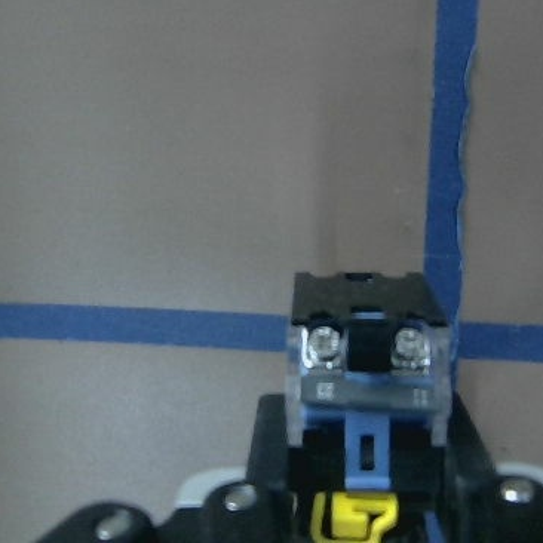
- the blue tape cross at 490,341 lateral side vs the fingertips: right
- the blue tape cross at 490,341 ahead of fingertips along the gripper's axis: 18 millimeters
